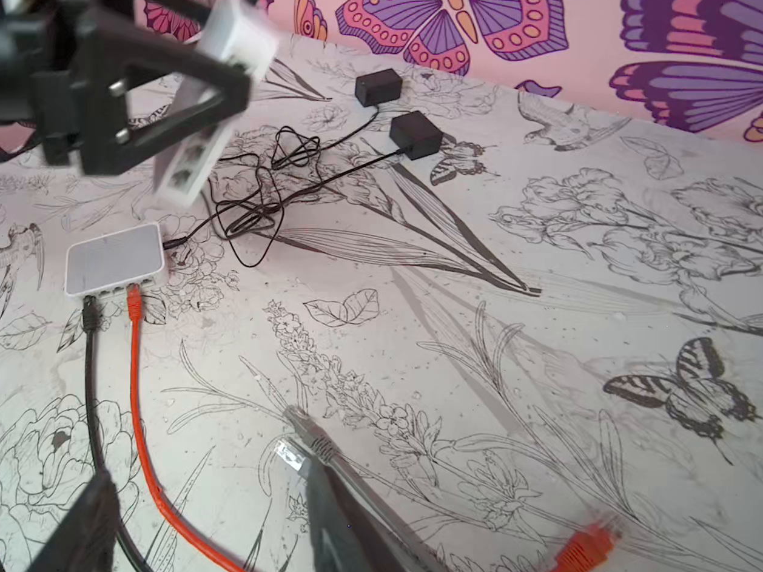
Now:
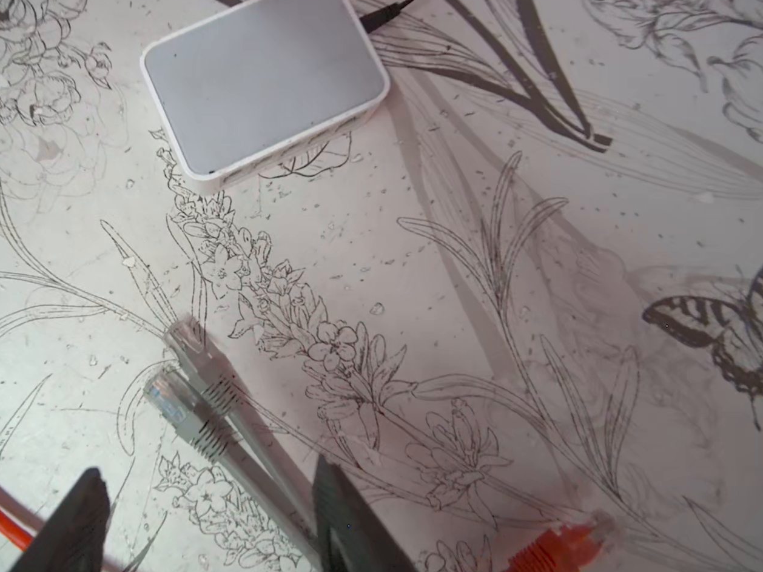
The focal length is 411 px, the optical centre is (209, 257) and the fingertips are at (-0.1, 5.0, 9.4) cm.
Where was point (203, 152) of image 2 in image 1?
[293, 316]
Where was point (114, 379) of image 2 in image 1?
[254, 447]
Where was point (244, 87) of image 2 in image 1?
[312, 281]
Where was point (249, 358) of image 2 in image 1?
[338, 430]
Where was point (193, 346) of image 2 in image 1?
[299, 420]
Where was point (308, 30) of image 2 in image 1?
[342, 253]
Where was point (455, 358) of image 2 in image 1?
[477, 423]
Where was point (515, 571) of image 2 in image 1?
[561, 567]
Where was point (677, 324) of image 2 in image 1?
[631, 393]
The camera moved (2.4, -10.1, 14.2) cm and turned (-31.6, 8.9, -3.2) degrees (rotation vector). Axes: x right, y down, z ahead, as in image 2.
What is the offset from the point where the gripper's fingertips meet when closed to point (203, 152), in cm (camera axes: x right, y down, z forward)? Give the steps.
In image 1: (293, 316)
Lens distortion: small, but non-square pixels can throw off triangulation
Depth by eye ≈ 18.5 cm
Right of the camera ≈ -0.3 cm
Down from the camera ≈ -4.4 cm
From the fingertips = (right, down, depth) − fingertips = (-0.3, -4.4, 18.5) − (-0.1, 5.0, 9.4) = (-0.2, -9.4, 9.1) cm
Between the fingers? no
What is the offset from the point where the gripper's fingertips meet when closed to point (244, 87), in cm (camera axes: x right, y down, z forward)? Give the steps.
In image 1: (312, 281)
Lens distortion: small, but non-square pixels can throw off triangulation
Depth by eye ≈ 19.0 cm
Right of the camera ≈ 1.6 cm
Down from the camera ≈ -7.4 cm
From the fingertips = (right, down, depth) − fingertips = (1.6, -7.4, 19.0) − (-0.1, 5.0, 9.4) = (1.7, -12.4, 9.6) cm
Between the fingers? no
